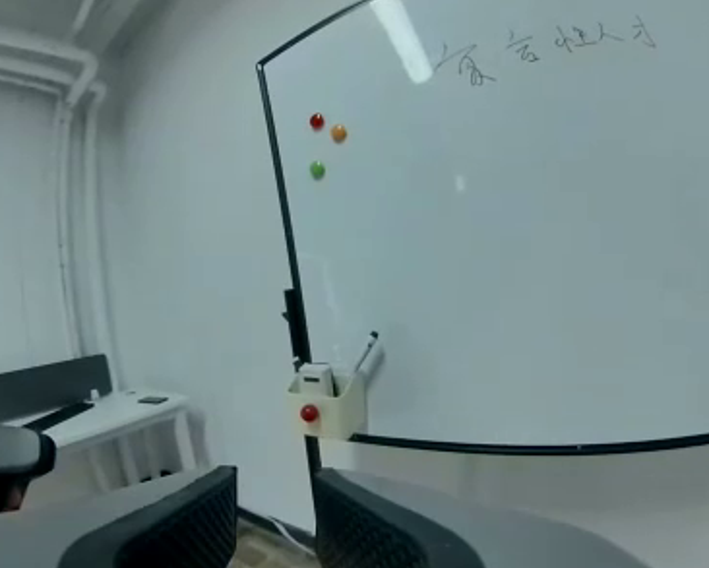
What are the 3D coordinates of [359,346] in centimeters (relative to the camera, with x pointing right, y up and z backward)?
(1.1, -11.5, -54.6)

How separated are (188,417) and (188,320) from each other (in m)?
0.57

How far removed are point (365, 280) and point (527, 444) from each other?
39.5cm

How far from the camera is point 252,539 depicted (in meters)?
1.05

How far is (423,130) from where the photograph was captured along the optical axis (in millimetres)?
494

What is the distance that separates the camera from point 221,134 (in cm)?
120.4

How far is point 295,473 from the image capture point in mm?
1073

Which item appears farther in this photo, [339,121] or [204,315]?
[204,315]

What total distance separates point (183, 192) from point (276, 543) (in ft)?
5.99

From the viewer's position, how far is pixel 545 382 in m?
0.43

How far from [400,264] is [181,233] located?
1.26 m

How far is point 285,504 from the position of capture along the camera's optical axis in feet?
3.59

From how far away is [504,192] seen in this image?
0.45m

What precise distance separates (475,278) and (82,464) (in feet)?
6.79

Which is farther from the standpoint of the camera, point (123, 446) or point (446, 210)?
point (123, 446)

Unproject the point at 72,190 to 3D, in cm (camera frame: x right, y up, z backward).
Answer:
(-169.9, 66.1, -128.1)

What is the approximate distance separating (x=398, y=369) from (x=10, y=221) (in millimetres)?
2016

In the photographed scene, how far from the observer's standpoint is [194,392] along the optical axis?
1302mm

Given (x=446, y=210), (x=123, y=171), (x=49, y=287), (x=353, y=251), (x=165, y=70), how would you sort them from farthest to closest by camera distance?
1. (x=123, y=171)
2. (x=165, y=70)
3. (x=49, y=287)
4. (x=353, y=251)
5. (x=446, y=210)

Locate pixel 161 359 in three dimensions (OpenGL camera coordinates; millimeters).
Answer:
(-1100, -427, -1411)

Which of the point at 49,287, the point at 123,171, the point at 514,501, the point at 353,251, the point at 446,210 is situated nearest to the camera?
the point at 446,210

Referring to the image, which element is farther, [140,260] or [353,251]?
[140,260]

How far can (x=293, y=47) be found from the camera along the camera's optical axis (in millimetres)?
588
